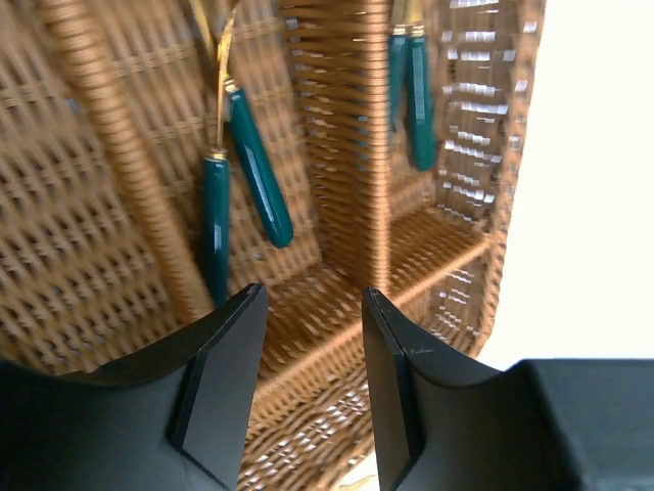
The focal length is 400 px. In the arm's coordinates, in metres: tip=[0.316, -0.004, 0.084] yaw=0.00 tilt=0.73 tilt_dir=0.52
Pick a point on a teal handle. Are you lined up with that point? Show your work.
Teal handle: pixel (264, 186)
Where the gripper would land if it went straight down: (231, 226)
Offset right in the picture ≈ 0.013 m
Offset up in the picture ≈ 0.022 m
Picture right, in the arm's axes = (cos(yaw), sin(yaw)) = (cos(0.00), sin(0.00)) = (1.000, 0.000)
Picture up, in the arm's axes = (-sin(yaw), cos(yaw)) = (0.000, 1.000)
Move = offset right · picture right + offset up · picture up = 0.013 · (1.000, 0.000) + 0.022 · (0.000, 1.000) = (0.013, 0.022) m
New position = tip + move = (0.316, -0.004) + (0.013, 0.022) = (0.329, 0.018) m
Length of the move = √(0.013² + 0.022²) = 0.026 m
Lined up (within 0.02 m)? 0.026 ≥ 0.02, so no
